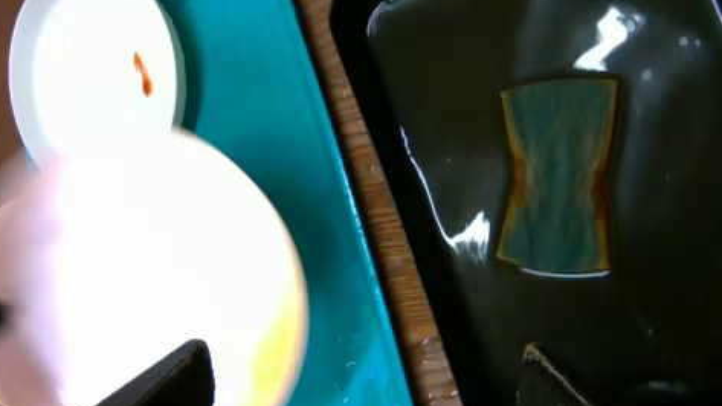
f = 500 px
Along the camera's viewing axis, the green sponge at (560, 176) is 23.8 cm out.
With point (101, 356) set to zero depth, point (25, 31) sits at 12.6 cm.
From where the picture was taken, point (483, 183) is about 27.7 cm away.
Out of point (159, 46) and point (286, 296), closest to the camera is point (286, 296).
